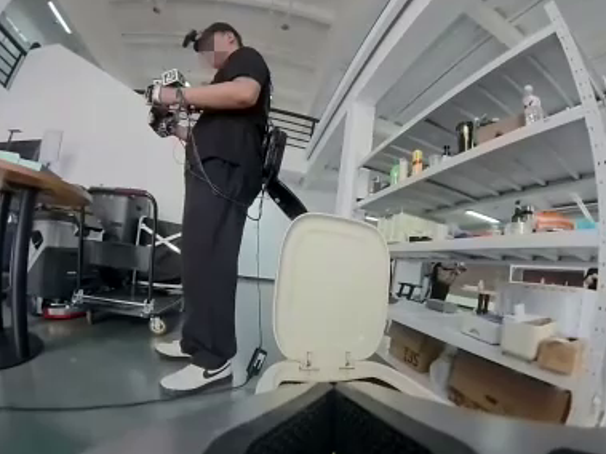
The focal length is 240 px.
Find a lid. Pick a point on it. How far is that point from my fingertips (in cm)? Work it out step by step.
Where the fingertips would meet: at (346, 372), depth ~ 11.0 cm
Lid: at (331, 299), depth ~ 36.7 cm
Ahead = object depth - fingertip depth = 36.7 - 11.0 = 25.7 cm
Right of the fingertips ~ -0.5 cm
Down from the fingertips ~ 0.4 cm
Straight-line distance = sqrt(ahead**2 + right**2 + down**2) = sqrt(25.7**2 + (-0.5)**2 + 0.4**2) = 25.7 cm
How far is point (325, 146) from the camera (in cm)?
308.2
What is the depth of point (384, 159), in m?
1.889
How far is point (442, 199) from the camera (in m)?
1.554
